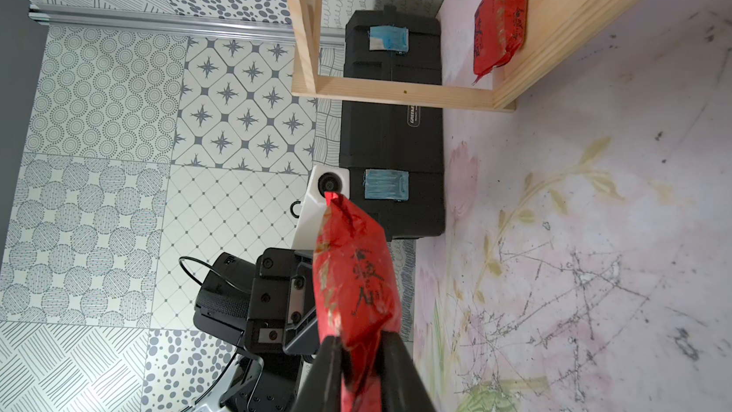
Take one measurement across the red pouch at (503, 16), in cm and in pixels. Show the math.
Actual size ≈ 4.9 cm
Endpoints: (474, 15), (525, 18)
Size in pixels = √((525 - 474)² + (18 - 15)²) = 51 px
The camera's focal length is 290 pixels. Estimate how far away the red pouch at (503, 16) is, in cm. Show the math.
Distance = focal length · actual size / size in pixels = 290 · 4.9 / 51 = 27.9 cm
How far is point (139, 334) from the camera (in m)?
0.662
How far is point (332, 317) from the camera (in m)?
0.090
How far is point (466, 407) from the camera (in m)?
0.378
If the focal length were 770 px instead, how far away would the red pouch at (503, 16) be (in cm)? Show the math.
Distance = focal length · actual size / size in pixels = 770 · 4.9 / 51 = 74.0 cm
